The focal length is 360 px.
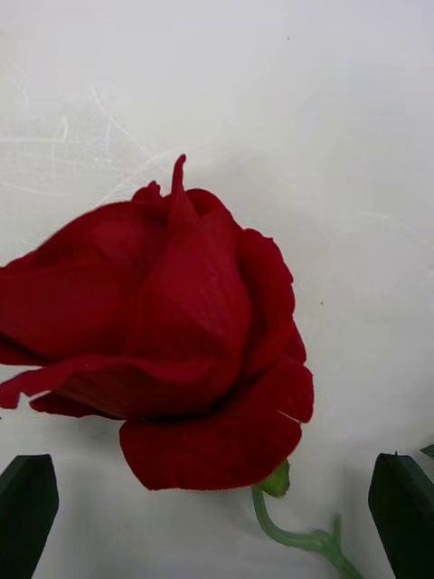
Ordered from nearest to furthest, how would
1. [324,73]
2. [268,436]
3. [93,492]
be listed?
1. [268,436]
2. [93,492]
3. [324,73]

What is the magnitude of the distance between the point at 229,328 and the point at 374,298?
0.290 feet

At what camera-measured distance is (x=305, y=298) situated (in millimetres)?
142

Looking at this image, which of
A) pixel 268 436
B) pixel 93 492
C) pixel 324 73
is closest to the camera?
pixel 268 436

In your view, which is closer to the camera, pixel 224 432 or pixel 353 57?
pixel 224 432

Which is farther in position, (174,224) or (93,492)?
(93,492)

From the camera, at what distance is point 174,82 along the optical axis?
144mm

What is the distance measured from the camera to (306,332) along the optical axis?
0.14 m

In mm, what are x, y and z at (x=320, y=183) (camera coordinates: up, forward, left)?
(44, 147, -44)

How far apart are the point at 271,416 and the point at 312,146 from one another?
0.12 m

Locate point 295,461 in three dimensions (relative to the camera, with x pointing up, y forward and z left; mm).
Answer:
(-67, 136, -31)

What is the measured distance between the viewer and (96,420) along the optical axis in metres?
0.13

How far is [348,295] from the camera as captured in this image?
14.4 centimetres

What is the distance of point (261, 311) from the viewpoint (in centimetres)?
9.1

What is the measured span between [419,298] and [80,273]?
135 mm

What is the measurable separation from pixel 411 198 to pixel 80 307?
0.14 m

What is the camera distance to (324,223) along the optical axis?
14.5 cm

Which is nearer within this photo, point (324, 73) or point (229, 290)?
point (229, 290)

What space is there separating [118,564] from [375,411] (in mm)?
113

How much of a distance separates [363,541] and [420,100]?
185mm

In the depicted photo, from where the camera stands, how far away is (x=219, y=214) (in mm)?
88

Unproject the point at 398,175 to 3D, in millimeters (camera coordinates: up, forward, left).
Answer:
(49, 151, -78)

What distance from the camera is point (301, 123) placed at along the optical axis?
148mm
